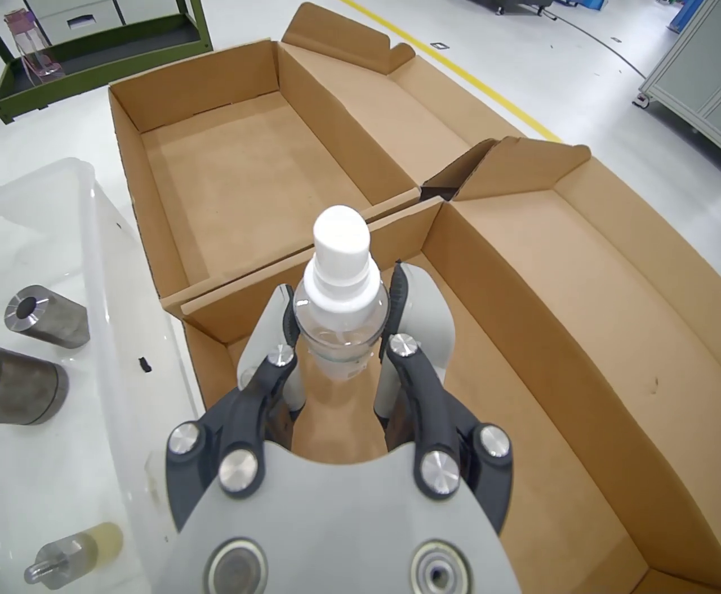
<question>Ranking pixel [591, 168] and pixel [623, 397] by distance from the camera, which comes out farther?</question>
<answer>Pixel [591, 168].</answer>
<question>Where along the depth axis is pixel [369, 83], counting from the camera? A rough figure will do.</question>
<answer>36 cm.</answer>
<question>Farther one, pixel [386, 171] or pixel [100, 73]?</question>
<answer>Pixel [100, 73].</answer>
